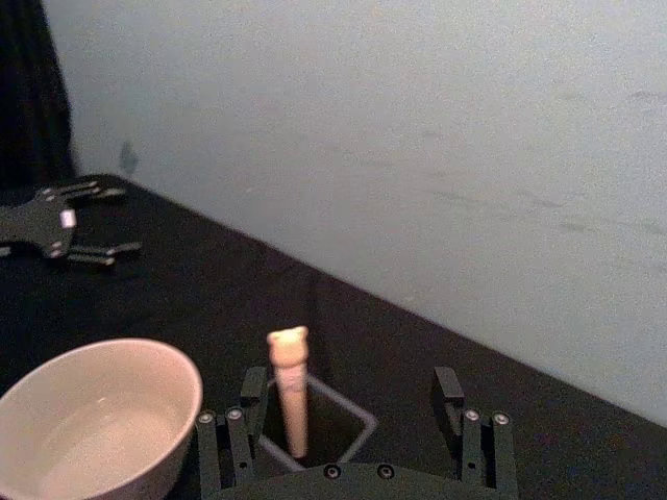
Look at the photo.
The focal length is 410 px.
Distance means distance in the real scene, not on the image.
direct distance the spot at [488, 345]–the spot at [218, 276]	36 centimeters.
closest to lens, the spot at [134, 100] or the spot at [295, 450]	The spot at [295, 450].
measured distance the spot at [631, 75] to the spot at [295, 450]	38 centimeters.
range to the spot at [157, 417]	34 centimeters.
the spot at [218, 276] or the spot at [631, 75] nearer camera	The spot at [631, 75].
